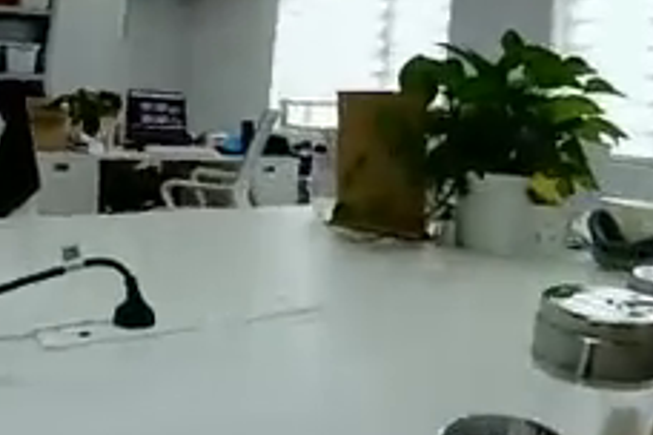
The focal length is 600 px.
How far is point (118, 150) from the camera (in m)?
2.905
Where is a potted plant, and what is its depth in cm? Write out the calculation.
Location: (514, 118)
Edges: (424, 165), (604, 118)
Span in pixels = √((604 − 424)² + (165 − 118)²) = 186 px
Actual span ≈ 30.6 cm
Distance = focal length × actual span / span in pixels = 600 × 30.6 / 186 = 98.7 cm
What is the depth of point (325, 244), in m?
0.934
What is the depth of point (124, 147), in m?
3.025
